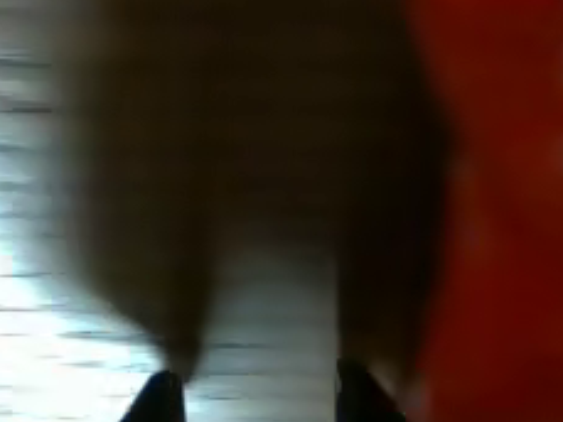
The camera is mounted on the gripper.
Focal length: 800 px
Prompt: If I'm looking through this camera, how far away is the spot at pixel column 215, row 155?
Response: approx. 0.09 metres

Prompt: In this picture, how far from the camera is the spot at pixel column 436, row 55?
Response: approx. 0.09 metres

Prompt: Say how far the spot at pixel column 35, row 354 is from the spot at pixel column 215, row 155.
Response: approx. 0.04 metres

